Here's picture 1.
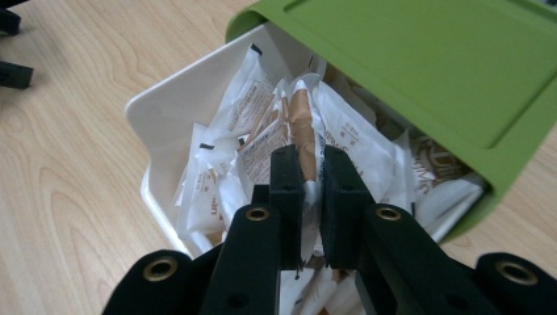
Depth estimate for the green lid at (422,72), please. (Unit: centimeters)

13.1

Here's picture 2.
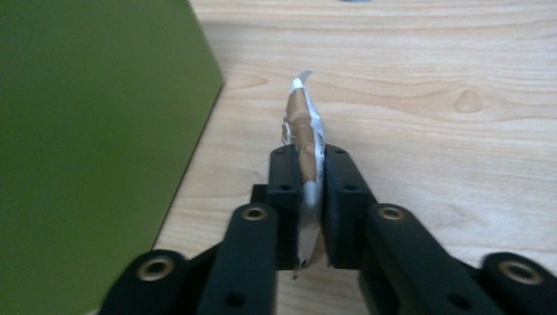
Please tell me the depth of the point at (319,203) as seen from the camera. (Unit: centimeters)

9.0

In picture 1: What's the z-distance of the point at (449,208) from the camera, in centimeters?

11.2

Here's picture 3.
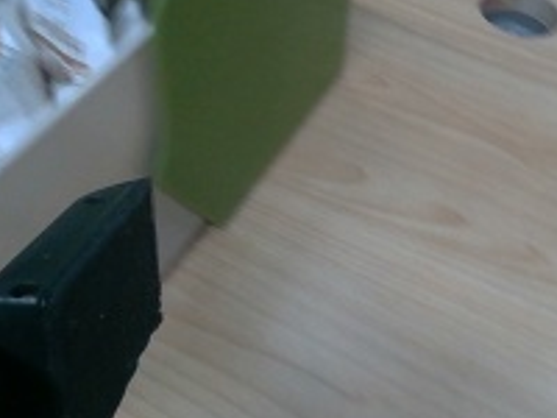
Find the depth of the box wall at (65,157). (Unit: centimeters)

16.1

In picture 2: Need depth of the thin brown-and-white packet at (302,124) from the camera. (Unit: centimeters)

11.2

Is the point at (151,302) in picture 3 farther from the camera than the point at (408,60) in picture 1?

No.

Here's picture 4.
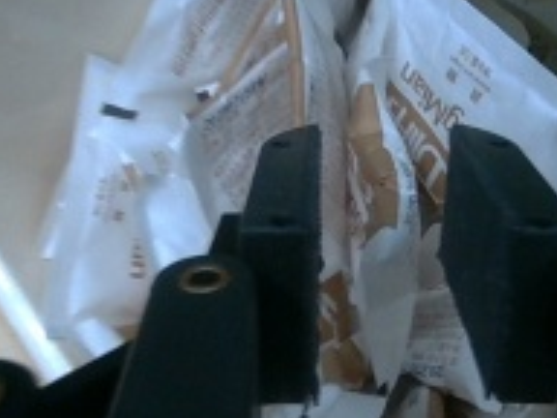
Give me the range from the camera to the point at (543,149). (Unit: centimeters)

12.2

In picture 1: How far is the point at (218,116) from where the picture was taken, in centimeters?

17.0

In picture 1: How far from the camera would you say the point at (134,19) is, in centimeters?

34.1

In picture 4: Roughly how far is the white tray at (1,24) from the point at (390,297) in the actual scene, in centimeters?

10.2

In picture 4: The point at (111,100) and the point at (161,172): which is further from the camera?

point at (111,100)

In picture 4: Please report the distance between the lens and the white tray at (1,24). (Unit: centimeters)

13.9

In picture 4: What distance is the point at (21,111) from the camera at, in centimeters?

16.0

